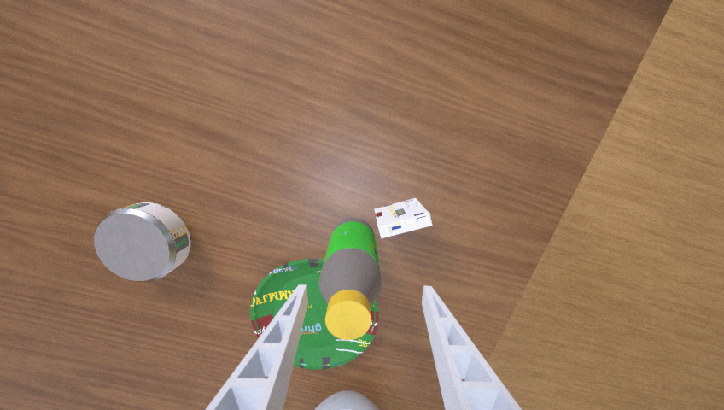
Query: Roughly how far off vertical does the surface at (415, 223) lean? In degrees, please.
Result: Approximately 89 degrees
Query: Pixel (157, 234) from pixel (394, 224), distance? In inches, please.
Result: Approximately 10 inches
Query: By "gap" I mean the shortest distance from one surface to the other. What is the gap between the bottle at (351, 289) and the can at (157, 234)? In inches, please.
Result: Approximately 6 inches
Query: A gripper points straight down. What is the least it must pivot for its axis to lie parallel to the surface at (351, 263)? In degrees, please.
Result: Approximately 24 degrees
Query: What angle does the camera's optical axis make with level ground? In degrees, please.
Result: Approximately 76 degrees
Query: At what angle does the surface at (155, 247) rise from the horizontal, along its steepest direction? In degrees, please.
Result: Approximately 0 degrees
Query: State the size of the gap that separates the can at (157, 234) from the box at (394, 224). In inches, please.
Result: Approximately 9 inches
